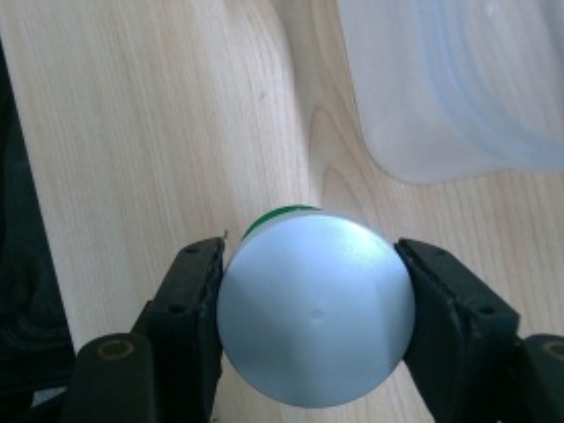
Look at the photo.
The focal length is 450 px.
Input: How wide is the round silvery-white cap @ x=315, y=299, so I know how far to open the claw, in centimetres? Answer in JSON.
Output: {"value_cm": 3.9}
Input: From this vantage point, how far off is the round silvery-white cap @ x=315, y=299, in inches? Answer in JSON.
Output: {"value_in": 3.4}
